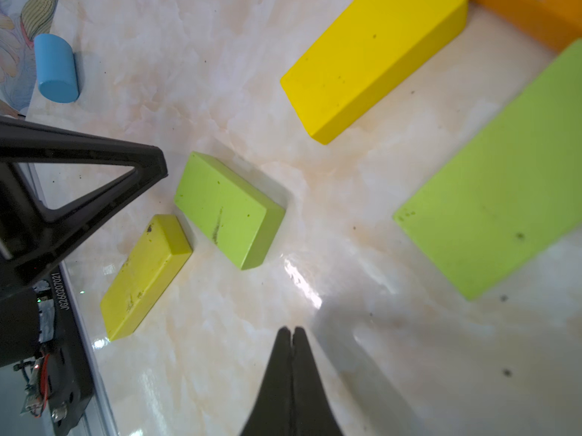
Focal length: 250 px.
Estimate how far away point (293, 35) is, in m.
0.123
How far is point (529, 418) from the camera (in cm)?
7.2
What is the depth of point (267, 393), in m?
0.065
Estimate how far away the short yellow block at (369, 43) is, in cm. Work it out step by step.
Physical size ≈ 3.2 cm
Endpoints: (343, 12), (401, 81)
Size in pixels = √((401 − 343)² + (81 − 12)²) = 90 px
Distance from the camera = focal length × physical size / size in pixels = 250 × 3.2 / 90 = 8.9 cm
